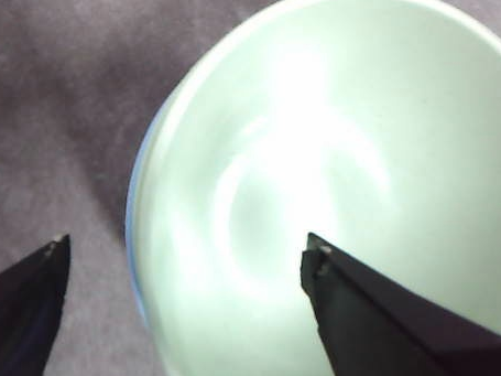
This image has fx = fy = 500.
[request] Current distance from fingertips to the pale green top bowl at (344, 205)?
[reply] 11.3 cm
